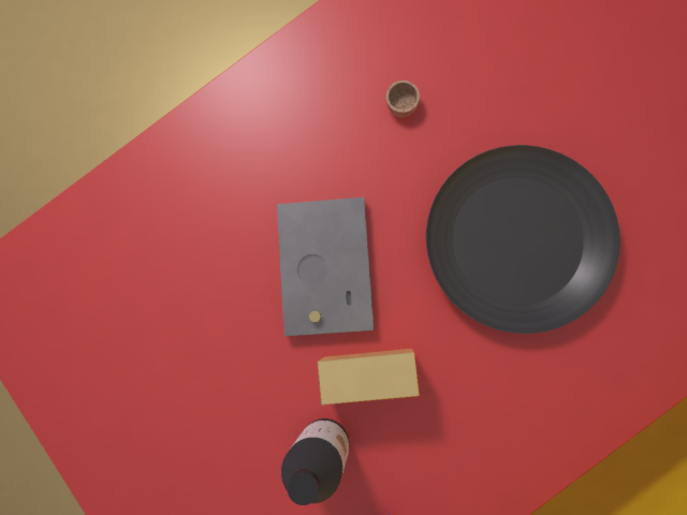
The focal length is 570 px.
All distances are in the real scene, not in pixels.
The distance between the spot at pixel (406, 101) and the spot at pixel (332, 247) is 0.22 metres.
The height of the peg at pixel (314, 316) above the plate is 0.01 metres.
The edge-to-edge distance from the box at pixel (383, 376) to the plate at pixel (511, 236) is 0.08 metres.
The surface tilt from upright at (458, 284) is 59 deg.
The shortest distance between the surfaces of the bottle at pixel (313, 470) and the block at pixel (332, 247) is 0.11 metres.
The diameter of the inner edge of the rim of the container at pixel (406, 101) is 0.04 metres.
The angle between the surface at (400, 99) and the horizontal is 0 deg.
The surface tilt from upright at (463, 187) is 59 deg.
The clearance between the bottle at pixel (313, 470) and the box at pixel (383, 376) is 0.03 metres.
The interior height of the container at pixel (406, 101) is 0.02 metres.
